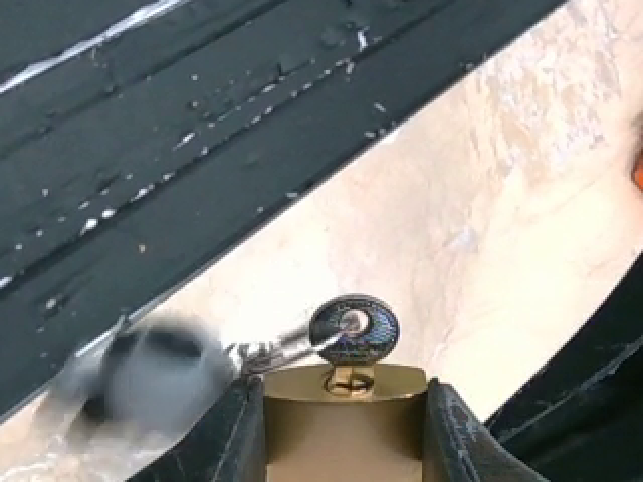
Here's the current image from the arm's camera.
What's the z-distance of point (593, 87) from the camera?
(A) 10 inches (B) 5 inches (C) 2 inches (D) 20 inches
(D)

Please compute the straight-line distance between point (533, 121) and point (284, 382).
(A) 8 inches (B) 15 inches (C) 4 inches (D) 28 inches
(B)

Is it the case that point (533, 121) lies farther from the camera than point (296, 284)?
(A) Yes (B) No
(A)

